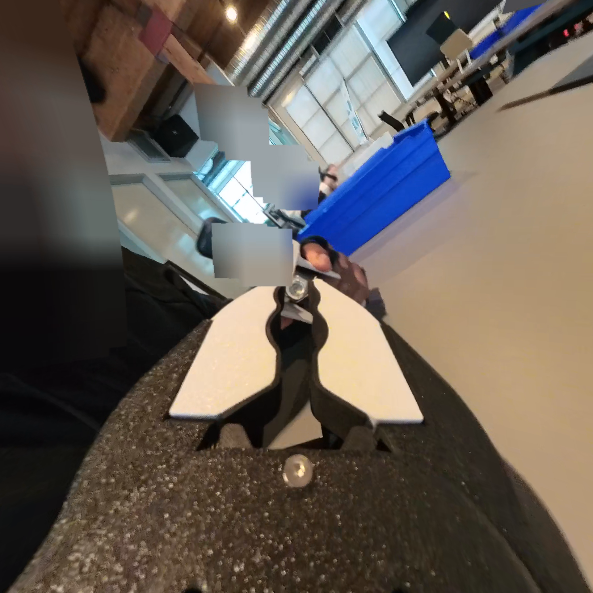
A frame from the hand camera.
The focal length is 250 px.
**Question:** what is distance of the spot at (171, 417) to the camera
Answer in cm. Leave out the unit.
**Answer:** 6.2

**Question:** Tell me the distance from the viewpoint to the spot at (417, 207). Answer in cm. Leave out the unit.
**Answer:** 43.3

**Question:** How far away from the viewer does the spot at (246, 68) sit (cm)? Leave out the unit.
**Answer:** 389.5

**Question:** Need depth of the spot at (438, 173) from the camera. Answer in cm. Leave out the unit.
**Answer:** 41.9

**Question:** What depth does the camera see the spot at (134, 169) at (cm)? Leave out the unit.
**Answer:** 297.4

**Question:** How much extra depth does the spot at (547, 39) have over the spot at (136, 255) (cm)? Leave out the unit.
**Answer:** 170.1

